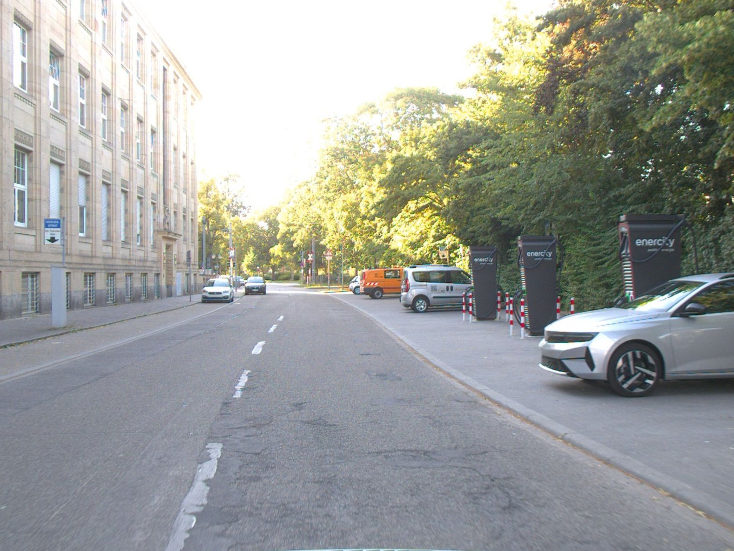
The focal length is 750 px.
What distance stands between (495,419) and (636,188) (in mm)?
14019

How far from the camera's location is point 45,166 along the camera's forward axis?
1090 inches

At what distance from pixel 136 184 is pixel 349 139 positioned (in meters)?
29.9

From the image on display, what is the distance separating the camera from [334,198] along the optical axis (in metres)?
72.9

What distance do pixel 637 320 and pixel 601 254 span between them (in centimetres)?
1369

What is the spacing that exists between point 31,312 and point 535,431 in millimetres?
23010

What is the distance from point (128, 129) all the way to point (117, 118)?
8.89 feet

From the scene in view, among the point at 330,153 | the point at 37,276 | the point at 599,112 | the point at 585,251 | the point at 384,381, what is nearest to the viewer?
the point at 384,381

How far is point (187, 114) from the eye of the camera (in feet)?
186

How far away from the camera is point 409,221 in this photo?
157ft

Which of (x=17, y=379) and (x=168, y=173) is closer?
(x=17, y=379)

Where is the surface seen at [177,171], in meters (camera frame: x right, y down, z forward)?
(-13.52, -7.05, 53.25)

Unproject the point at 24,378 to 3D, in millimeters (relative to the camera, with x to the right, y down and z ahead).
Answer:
(-5676, 1632, 12315)

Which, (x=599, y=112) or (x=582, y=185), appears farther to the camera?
(x=582, y=185)

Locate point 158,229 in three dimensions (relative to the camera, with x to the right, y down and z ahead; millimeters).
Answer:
(-13111, -2740, 46761)

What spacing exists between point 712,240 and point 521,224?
11390mm

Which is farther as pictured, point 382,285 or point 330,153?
point 330,153

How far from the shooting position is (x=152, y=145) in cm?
4655

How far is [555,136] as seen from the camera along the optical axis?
2504 centimetres

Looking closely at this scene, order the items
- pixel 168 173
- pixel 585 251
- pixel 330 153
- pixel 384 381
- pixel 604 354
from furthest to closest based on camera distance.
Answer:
pixel 330 153 → pixel 168 173 → pixel 585 251 → pixel 384 381 → pixel 604 354

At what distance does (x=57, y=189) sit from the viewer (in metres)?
30.0

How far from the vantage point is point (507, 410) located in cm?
918

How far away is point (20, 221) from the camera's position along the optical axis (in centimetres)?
2680
